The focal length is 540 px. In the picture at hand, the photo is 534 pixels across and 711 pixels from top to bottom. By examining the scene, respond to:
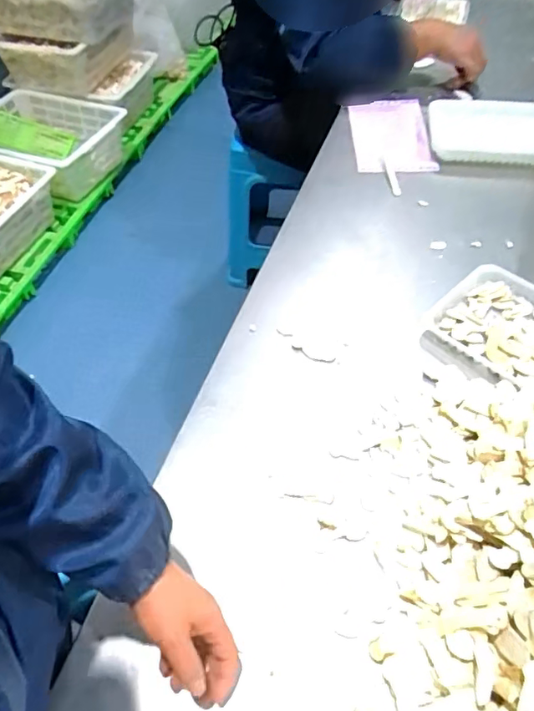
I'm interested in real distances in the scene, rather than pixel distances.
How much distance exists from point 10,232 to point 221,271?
2.272ft

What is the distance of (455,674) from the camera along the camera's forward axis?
1.468ft

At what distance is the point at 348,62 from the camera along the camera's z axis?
1105 millimetres

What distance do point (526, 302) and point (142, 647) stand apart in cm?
62.9

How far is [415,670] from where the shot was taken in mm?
464

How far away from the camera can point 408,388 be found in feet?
2.16

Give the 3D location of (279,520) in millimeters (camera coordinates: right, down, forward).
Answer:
(13, 177, 563)

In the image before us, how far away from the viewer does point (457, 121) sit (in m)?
0.98

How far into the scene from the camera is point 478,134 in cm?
95.9

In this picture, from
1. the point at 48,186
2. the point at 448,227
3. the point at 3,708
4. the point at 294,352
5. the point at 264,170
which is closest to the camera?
the point at 3,708

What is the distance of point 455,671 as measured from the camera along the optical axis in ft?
1.47

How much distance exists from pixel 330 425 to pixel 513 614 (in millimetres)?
267

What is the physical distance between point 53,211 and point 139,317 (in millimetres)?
488

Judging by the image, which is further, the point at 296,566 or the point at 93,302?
the point at 93,302

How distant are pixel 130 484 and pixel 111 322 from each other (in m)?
1.47

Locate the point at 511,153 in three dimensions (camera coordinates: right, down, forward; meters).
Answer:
(0.423, -0.348, 0.936)

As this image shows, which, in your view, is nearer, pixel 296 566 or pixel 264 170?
pixel 296 566

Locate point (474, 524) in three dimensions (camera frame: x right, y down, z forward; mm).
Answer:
(200, 163, 507)

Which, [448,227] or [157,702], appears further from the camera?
[448,227]

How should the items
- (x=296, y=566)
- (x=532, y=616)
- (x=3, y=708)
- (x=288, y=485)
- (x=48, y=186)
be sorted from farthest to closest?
(x=48, y=186) → (x=288, y=485) → (x=296, y=566) → (x=532, y=616) → (x=3, y=708)

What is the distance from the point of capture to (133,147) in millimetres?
2267

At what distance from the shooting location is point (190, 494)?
595 millimetres

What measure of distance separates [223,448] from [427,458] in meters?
0.23
